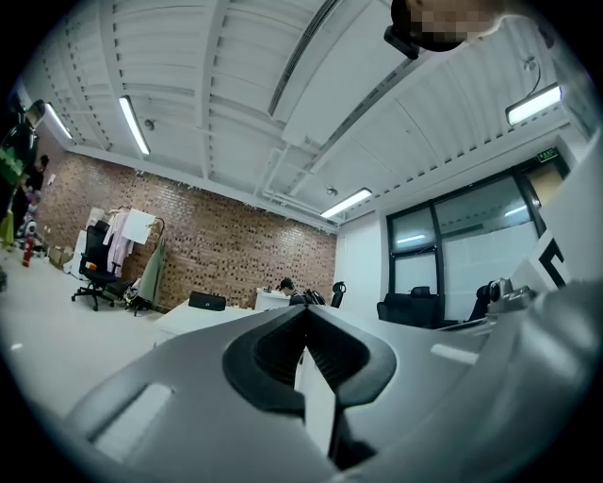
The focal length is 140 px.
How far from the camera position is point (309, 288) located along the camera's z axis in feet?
10.16

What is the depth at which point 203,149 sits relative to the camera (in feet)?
5.84

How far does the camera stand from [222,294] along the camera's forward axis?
2252 mm

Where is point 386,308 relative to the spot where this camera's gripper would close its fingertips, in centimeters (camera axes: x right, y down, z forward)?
(106.9, 86.4, 145.6)

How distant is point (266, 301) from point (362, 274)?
75.46 inches

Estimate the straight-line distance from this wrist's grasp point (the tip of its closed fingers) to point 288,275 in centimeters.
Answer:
294.5

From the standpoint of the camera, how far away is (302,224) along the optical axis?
133.65 inches

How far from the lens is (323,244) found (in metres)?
3.56

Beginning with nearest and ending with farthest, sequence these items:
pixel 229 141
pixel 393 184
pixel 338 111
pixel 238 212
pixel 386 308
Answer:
pixel 338 111 → pixel 386 308 → pixel 229 141 → pixel 393 184 → pixel 238 212

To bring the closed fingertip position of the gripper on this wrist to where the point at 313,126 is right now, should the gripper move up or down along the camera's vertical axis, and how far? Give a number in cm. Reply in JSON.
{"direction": "up", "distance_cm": 123.9}

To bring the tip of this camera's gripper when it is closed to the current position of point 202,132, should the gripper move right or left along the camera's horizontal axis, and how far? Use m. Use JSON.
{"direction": "left", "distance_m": 1.451}

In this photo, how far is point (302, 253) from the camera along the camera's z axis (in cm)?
321.8

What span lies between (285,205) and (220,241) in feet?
5.34

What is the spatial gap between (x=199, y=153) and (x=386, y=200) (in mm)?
3689

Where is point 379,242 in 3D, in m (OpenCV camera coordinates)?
(1.472, 0.114, 2.557)

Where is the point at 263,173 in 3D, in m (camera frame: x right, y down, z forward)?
(-0.627, -1.007, 2.080)

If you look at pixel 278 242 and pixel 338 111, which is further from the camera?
pixel 278 242

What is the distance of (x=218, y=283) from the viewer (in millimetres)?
2260

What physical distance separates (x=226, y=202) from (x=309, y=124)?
2170 mm

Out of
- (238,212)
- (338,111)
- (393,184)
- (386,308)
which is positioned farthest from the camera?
(238,212)

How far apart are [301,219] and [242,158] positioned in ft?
5.79

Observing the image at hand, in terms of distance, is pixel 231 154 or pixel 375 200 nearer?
pixel 231 154

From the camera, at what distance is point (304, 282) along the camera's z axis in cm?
307.5

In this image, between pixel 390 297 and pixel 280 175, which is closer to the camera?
pixel 390 297

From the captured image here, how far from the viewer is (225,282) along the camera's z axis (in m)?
2.33

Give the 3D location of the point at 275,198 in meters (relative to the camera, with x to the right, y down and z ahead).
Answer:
(-0.562, -0.784, 2.804)

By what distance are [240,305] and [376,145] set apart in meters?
3.40
